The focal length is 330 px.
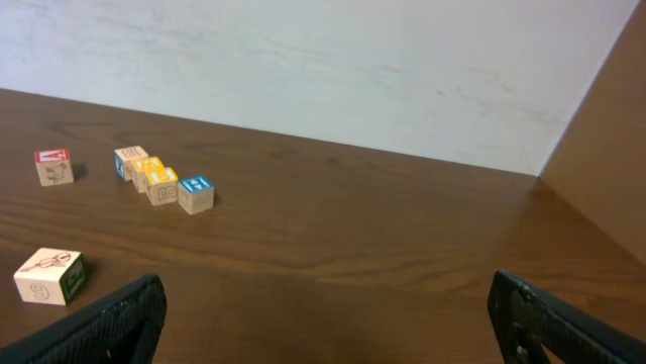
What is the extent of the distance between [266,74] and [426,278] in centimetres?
41.1

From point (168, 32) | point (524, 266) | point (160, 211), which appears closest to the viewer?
point (160, 211)

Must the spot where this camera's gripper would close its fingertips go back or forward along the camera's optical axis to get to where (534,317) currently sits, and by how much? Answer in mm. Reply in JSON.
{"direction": "back", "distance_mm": 19}

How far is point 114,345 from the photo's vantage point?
7.4cm

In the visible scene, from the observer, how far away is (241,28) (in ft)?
1.724

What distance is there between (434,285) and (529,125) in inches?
18.22

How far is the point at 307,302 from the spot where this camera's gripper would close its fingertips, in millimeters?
221

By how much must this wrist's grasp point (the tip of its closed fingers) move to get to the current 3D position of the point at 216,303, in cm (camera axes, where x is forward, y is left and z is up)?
(18.6, 8.9, -7.1)

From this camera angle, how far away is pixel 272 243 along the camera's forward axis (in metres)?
0.359

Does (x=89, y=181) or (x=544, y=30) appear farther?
(x=544, y=30)

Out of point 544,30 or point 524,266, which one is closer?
point 524,266

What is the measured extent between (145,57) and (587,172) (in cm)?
79.6

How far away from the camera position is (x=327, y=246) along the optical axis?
1.225 feet

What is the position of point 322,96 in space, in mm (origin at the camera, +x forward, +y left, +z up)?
(587, -4, 150)

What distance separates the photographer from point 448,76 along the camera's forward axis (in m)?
0.582

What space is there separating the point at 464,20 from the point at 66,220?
2.037 feet

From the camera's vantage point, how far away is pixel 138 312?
0.082m

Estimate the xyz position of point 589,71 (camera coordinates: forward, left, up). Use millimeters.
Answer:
(593, -494, 200)

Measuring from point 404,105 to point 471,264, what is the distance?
1.045 ft

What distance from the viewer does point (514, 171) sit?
690 millimetres

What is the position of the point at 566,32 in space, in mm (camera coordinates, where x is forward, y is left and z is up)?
(559, -426, 254)

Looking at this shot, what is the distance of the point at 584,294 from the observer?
0.390m

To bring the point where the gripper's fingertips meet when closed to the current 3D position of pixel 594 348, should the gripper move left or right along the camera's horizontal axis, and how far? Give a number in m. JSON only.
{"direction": "right", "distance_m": 0.051}

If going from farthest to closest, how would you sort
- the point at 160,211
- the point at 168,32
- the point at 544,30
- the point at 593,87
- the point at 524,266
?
the point at 593,87 > the point at 544,30 > the point at 168,32 > the point at 524,266 > the point at 160,211

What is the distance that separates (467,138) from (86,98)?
704mm

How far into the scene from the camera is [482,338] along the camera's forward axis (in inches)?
12.03

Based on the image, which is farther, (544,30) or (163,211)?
(544,30)
